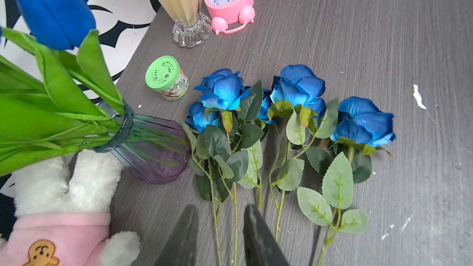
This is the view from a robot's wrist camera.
1. Which is closer to the end-of-arm tool, the vase at (150,144) or the plush toy?
The vase.
2. how far is the green-lidded jar in front of gripper along the direction its pointing
277 millimeters.
3. Check whether the end effector's approach axis comes within 40 millimeters of the green-lidded jar. Write 1 for yes and 0 for no.
0
